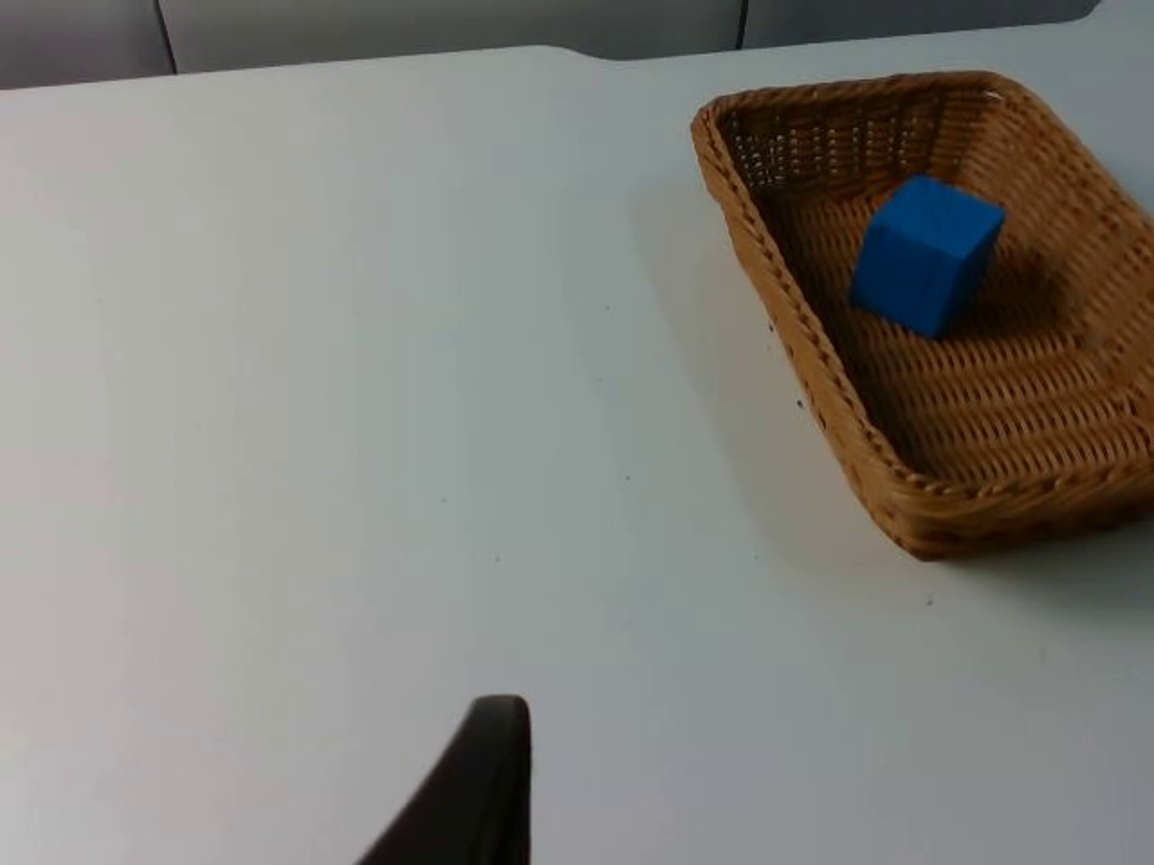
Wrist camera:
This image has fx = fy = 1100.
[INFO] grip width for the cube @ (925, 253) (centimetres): 6.5
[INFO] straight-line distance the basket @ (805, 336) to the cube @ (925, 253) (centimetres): 9.3
